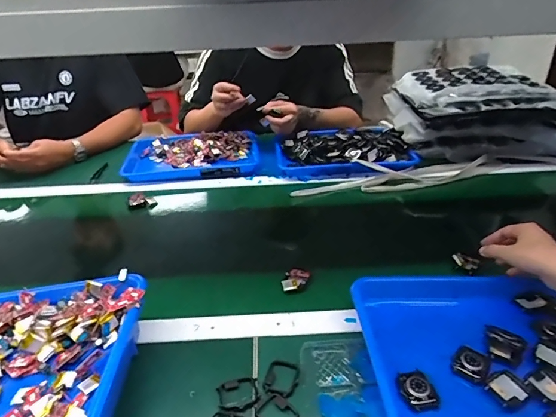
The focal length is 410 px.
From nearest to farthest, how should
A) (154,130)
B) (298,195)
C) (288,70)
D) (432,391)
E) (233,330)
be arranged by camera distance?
(432,391) → (233,330) → (298,195) → (288,70) → (154,130)

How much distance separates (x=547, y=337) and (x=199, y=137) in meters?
0.779

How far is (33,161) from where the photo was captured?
3.068 feet

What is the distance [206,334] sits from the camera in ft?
1.790

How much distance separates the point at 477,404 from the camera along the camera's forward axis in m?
0.423

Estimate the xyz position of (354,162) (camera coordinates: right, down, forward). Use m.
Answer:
(0.151, -0.091, 0.814)

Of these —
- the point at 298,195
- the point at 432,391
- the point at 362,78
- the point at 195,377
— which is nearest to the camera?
the point at 432,391

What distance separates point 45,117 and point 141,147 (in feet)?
1.060

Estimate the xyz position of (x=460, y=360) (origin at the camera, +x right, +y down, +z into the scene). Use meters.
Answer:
(0.204, 0.171, 0.460)

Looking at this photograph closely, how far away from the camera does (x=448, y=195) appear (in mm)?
825

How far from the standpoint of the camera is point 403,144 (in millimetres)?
843

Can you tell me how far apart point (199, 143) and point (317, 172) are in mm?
305

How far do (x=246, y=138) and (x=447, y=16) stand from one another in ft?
2.022

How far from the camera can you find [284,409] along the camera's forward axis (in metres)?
0.447

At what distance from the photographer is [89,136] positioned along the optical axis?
104.1 cm

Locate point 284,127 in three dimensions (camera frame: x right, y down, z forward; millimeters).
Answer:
(14, -183, 927)

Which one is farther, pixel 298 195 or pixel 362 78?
pixel 362 78

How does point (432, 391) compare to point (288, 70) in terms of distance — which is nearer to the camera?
point (432, 391)

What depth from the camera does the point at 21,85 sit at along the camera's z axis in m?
1.077

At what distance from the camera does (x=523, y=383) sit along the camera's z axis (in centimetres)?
44.1

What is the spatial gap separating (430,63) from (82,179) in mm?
1086

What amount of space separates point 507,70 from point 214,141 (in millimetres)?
622
